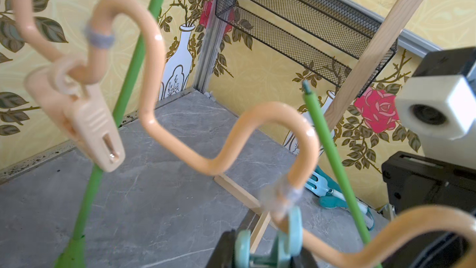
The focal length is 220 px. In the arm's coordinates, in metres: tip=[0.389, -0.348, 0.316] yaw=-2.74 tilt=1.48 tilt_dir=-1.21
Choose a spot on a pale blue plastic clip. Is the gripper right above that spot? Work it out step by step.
Pale blue plastic clip: pixel (282, 245)
Spot straight below the gripper: (257, 242)
Offset right in the image ≈ 0.002 m
Offset up in the image ≈ -0.010 m
Image right, in the arm's axes = (cos(yaw), sin(yaw)) = (cos(-2.74), sin(-2.74)) = (-0.920, -0.391)
Image up, in the arm's axes = (-sin(yaw), cos(yaw)) = (0.391, -0.920)
Move = offset right × image right + offset up × image up = 0.002 × (-0.920, -0.391) + (-0.010) × (0.391, -0.920) = (-0.006, 0.008) m
New position = tip + move = (0.389, -0.348) + (-0.006, 0.008) = (0.383, -0.340) m
Length of the move = √((-0.006)² + 0.008²) = 0.010 m
Lined up (within 0.02 m)? 0.010 < 0.02, so yes
